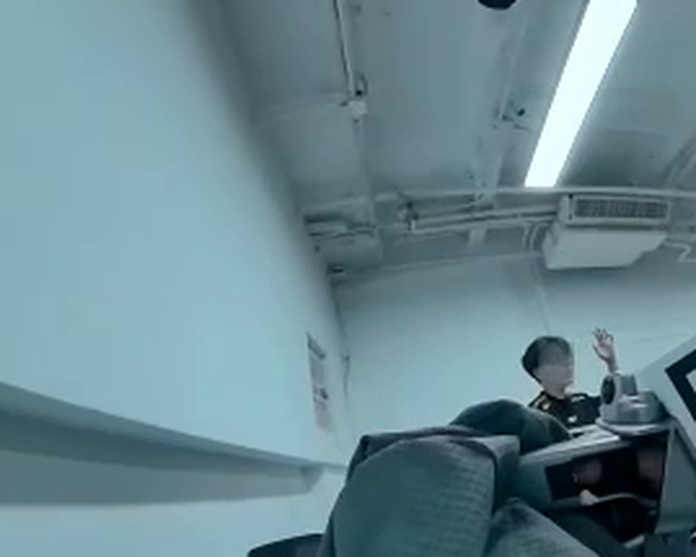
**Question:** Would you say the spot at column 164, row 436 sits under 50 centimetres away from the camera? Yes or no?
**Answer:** no

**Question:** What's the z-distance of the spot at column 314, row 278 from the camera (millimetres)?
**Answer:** 2741 millimetres

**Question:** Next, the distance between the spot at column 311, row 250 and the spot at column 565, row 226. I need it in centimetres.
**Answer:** 174.5 centimetres

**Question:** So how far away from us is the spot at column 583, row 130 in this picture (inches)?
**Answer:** 93.6 inches

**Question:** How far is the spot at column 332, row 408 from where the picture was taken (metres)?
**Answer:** 2.416 metres

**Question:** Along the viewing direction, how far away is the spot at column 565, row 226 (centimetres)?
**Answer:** 255.9 centimetres

